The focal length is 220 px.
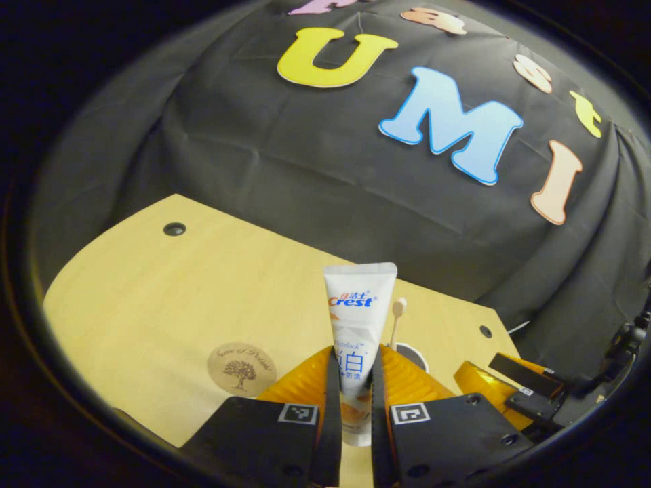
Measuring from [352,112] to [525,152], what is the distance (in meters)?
0.60

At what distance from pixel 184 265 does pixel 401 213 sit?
0.62 m

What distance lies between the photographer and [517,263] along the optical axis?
613 mm

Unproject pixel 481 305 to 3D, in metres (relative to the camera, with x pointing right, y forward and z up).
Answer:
(0.677, 0.736, -0.309)

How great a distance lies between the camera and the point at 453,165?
54.2 cm

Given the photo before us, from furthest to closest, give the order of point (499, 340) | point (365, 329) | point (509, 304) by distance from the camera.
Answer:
point (509, 304)
point (499, 340)
point (365, 329)

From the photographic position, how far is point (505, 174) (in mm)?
493

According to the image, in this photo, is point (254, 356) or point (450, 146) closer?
point (254, 356)

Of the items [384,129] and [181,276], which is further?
[384,129]

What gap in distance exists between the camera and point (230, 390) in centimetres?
21.8

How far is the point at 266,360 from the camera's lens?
0.944ft

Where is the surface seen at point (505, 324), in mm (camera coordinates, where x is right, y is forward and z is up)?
(897, 745, -470)

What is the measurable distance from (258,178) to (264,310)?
1.664ft

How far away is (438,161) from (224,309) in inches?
27.52

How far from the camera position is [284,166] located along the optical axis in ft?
2.15

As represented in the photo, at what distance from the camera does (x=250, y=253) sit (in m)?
0.53

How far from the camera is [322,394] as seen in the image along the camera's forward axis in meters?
0.08

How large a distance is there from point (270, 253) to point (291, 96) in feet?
1.86

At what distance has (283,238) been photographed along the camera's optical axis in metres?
0.65

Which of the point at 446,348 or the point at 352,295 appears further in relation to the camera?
the point at 446,348

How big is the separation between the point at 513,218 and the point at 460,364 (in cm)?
58.5

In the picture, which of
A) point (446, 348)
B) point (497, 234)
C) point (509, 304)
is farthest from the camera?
point (509, 304)

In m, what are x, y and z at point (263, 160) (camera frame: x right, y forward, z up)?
(-0.215, 0.657, 0.314)
